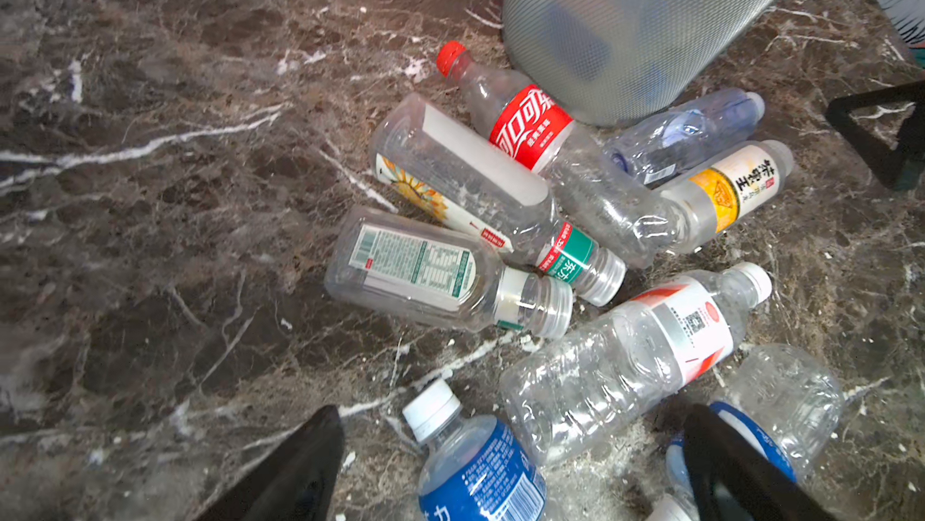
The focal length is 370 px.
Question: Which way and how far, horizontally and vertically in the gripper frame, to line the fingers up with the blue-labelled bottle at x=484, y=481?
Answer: Left 1.2 centimeters, down 11.8 centimeters.

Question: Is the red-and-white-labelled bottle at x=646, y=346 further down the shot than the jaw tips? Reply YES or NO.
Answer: NO.

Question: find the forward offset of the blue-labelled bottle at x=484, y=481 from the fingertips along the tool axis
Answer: ~5.3 centimeters.

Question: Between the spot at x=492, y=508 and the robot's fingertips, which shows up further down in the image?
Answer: The spot at x=492, y=508.

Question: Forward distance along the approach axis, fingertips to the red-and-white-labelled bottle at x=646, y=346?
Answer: ~11.5 centimeters.

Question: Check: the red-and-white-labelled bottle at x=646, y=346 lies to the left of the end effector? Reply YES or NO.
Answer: NO.

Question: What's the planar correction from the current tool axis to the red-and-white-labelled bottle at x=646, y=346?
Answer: Right 9.2 centimeters, down 9.1 centimeters.

